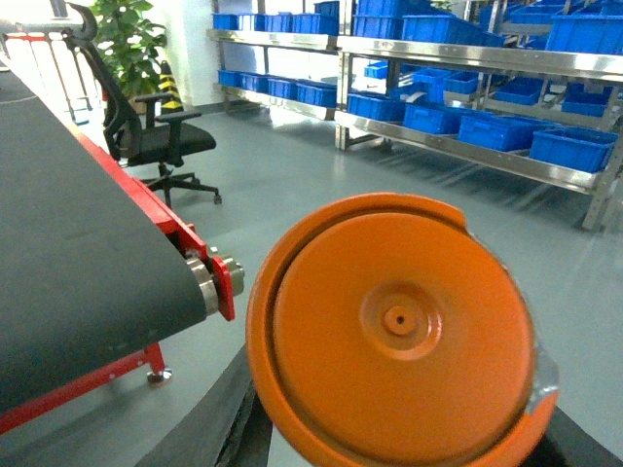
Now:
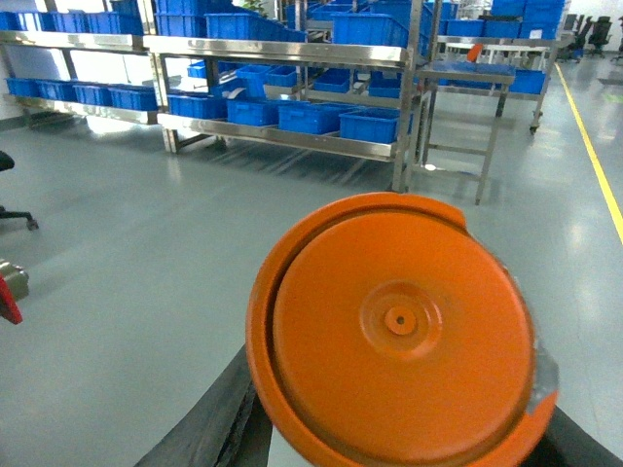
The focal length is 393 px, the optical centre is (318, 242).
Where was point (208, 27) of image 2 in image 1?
[404, 29]
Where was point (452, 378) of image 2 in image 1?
moved
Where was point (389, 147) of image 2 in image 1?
[592, 177]
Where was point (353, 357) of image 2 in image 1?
moved
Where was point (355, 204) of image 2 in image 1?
moved
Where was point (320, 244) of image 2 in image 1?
moved
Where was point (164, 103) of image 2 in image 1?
[343, 101]
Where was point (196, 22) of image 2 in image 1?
[392, 24]
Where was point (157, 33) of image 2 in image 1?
[351, 34]
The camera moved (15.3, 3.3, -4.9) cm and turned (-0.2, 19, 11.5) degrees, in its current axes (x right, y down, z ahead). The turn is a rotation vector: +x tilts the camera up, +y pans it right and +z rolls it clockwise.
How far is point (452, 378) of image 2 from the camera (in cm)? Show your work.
In image 1: it moved, so can't triangulate
Estimated depth ≈ 6.5 cm
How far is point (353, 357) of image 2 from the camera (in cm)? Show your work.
In image 1: it moved, so can't triangulate
Estimated depth ≈ 6.5 cm
